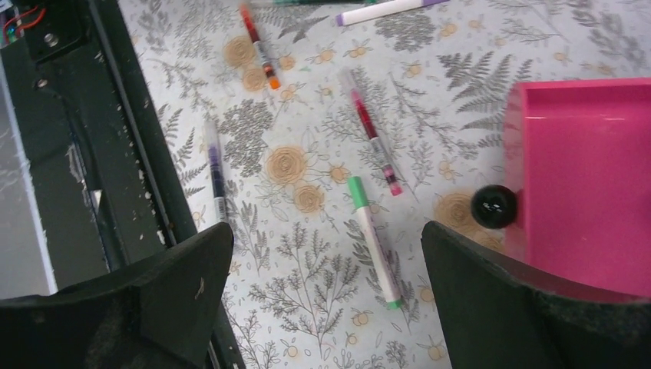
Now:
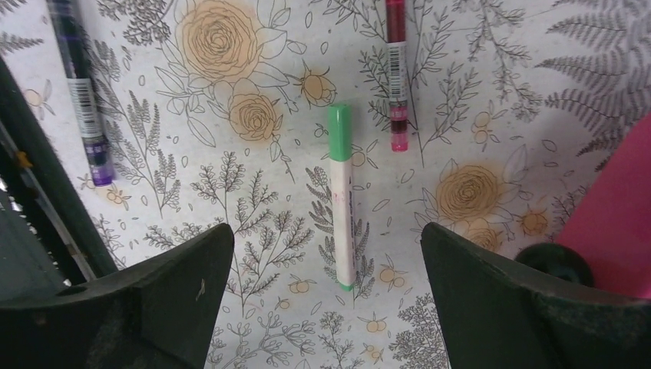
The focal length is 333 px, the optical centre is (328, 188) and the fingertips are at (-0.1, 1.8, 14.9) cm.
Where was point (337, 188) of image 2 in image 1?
[364, 225]
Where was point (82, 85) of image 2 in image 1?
[220, 200]
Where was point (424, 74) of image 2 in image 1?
[396, 151]
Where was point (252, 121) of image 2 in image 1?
[307, 200]
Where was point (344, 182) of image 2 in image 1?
[367, 219]
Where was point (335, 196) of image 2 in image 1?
[365, 233]
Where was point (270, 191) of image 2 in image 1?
[324, 242]
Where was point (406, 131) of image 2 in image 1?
[397, 182]
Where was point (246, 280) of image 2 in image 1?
[319, 319]
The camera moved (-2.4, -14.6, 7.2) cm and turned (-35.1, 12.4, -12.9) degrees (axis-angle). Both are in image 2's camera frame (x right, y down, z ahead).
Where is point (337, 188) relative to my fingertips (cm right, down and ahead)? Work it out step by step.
Match in image 1: (364, 225)
Lens distortion: small
With the camera's turn undone = (364, 225) rotated by (35.1, -12.4, 12.9) degrees = (305, 6)
Parallax in y = 6 − 188 = -182 px
Pixels from centre = 6 − 188 = -182 px
Depth = (focal length × move down − pixels from centre × move ahead) ÷ parallax = (333 × (-14.6) − (-182) × 7.2) ÷ (-182) = (-4861.8 − (-1310.4)) ÷ (-182) = -3551.4 ÷ (-182) = 19.5 cm
Right of the camera = (x − centre x) × depth ÷ focal length = (337 − 328) × 19.5 ÷ 333 = 0.5 cm
Down from the camera = (y − centre y) × depth ÷ focal length = (188 − 188) × 19.5 ÷ 333 = 0.0 cm
From the fingertips = (right, down, depth) − fingertips = (0.5, 0.0, 19.5) − (-0.1, 1.8, 14.9) = (0.6, -1.8, 4.6) cm
Between the fingers? no
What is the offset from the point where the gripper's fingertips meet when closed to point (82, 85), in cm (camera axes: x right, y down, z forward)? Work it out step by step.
Match in image 1: (220, 200)
Lens distortion: small
With the camera's turn undone = (220, 200) rotated by (35.1, -12.4, 12.9) degrees = (122, -89)
Parallax in y = -89 − 85 = -174 px
Pixels from centre = -89 − 188 = -277 px
Depth = (focal length × move down − pixels from centre × move ahead) ÷ parallax = (333 × (-14.6) − (-277) × 7.2) ÷ (-174) = (-4861.8 − (-1994.4)) ÷ (-174) = -2867.4 ÷ (-174) = 16.5 cm
Right of the camera ≈ -12.4 cm
Down from the camera ≈ -5.2 cm
From the fingertips = (right, down, depth) − fingertips = (-12.4, -5.2, 16.5) − (-0.1, 1.8, 14.9) = (-12.3, -7.0, 1.6) cm
Between the fingers? no
